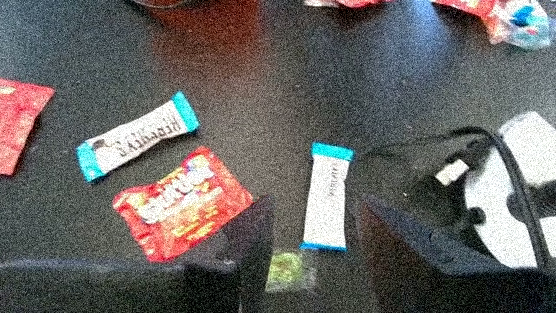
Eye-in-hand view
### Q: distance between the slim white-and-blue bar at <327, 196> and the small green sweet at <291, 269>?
59 millimeters

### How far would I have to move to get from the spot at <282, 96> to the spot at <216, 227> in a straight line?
135 millimeters

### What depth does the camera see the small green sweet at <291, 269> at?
185 millimeters

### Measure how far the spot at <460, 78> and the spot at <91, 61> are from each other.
373 millimeters

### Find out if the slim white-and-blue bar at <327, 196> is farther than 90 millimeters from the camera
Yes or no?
Yes

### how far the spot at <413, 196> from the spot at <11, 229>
300 millimeters

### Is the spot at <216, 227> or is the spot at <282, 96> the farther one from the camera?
The spot at <282, 96>

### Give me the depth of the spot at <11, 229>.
194 millimeters

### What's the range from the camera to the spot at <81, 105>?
241 millimeters

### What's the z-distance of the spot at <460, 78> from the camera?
299 millimeters

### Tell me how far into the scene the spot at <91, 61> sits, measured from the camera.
263 millimeters

